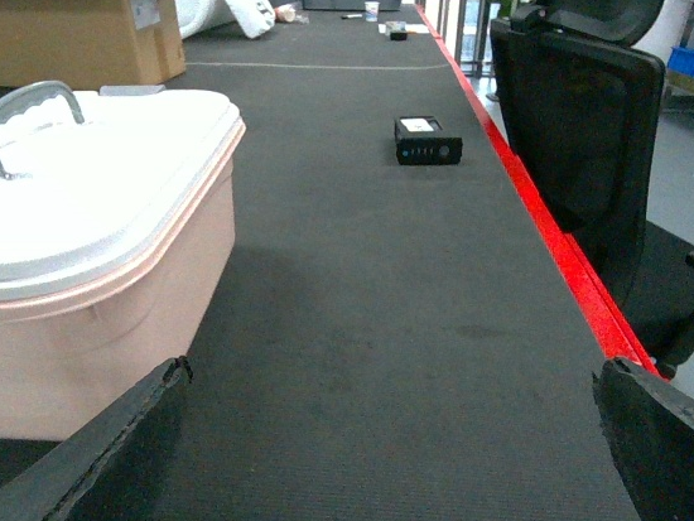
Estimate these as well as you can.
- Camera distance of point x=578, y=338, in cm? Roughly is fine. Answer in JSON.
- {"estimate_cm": 44}
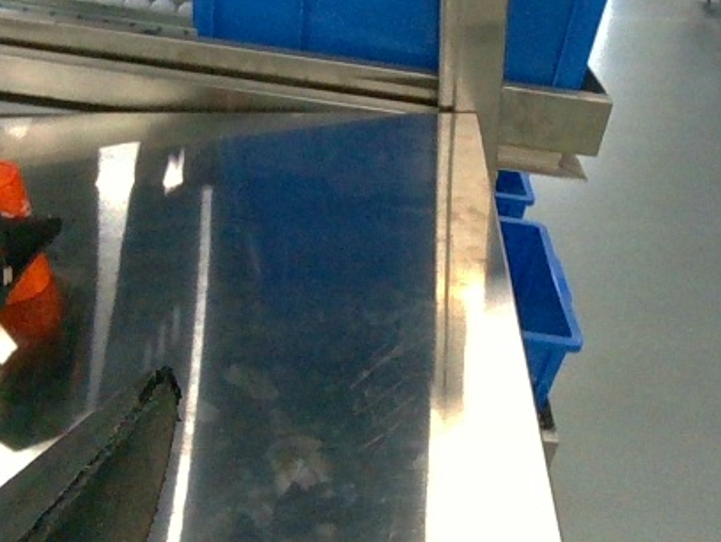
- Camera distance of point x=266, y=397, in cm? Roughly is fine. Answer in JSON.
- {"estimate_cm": 39}
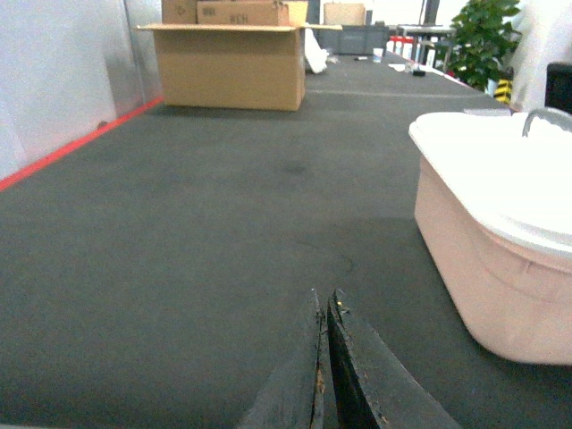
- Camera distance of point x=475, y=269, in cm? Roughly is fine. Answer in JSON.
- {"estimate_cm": 33}
